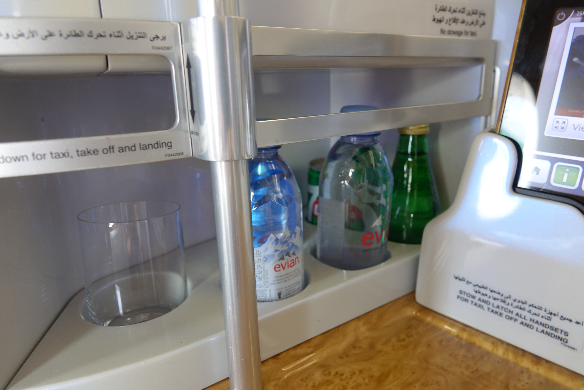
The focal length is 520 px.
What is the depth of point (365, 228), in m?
0.49
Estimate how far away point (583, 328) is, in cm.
39.5
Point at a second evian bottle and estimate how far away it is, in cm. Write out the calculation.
Position in the image: (276, 226)
Opposite edges: (270, 147), (281, 299)
Span in the image = sqrt((281 - 270)^2 + (299 - 147)^2) = 152 px
Real span ≈ 12.8 cm
Distance = focal length * real span / span in the image = 520 * 12.8 / 152 = 43.8 cm
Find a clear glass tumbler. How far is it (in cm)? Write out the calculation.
Position in the image: (132, 261)
Opposite edges: (127, 324), (138, 200)
Span in the image = sqrt((138 - 127)^2 + (324 - 200)^2) = 124 px
Real span ≈ 10.3 cm
Distance = focal length * real span / span in the image = 520 * 10.3 / 124 = 43.2 cm
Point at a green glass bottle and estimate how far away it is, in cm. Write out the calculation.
Position in the image: (411, 186)
Opposite edges: (409, 242), (415, 126)
Span in the image = sqrt((415 - 409)^2 + (242 - 126)^2) = 116 px
Real span ≈ 12.3 cm
Distance = focal length * real span / span in the image = 520 * 12.3 / 116 = 55.1 cm
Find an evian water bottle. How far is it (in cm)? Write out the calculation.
Position in the image: (355, 201)
Opposite edges: (350, 268), (361, 106)
Span in the image = sqrt((361 - 350)^2 + (268 - 106)^2) = 162 px
Real span ≈ 15.4 cm
Distance = focal length * real span / span in the image = 520 * 15.4 / 162 = 49.4 cm
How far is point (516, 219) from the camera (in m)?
0.42
